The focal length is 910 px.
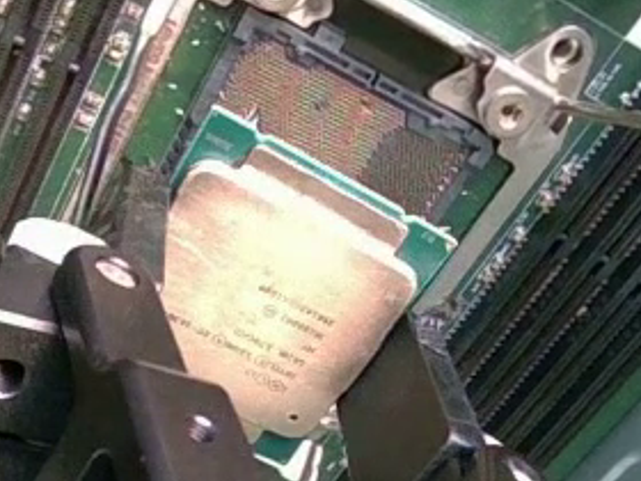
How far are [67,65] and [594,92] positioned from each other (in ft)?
0.31

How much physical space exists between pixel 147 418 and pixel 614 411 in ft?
0.49

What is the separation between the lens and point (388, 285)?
135 mm

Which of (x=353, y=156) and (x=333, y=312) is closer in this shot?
(x=333, y=312)

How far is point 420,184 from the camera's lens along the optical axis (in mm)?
174

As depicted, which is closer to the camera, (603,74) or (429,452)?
(429,452)

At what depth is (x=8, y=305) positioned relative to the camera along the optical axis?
9.9 cm

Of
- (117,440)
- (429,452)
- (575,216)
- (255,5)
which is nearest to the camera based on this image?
(117,440)

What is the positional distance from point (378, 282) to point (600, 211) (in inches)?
2.55

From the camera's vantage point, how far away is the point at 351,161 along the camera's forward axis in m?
0.17

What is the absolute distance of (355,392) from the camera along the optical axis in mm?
141

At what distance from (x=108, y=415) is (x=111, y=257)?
29 mm

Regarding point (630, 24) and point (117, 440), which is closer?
point (117, 440)

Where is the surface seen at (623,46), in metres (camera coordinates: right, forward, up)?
(0.052, 0.169, 0.033)

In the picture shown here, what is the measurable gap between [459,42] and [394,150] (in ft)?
0.07

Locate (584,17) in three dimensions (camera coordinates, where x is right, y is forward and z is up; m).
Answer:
(0.044, 0.166, 0.037)

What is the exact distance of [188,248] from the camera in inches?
5.34

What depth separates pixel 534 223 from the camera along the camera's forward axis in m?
0.18

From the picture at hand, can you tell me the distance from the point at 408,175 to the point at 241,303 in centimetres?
5.0

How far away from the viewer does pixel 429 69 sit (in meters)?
0.17

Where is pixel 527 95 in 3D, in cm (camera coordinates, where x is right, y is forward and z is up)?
(3.5, 16.4, 2.4)

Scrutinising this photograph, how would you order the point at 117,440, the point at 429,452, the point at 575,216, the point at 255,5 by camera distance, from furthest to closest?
the point at 575,216 > the point at 255,5 > the point at 429,452 > the point at 117,440

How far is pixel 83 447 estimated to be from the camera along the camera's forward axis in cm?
8.6
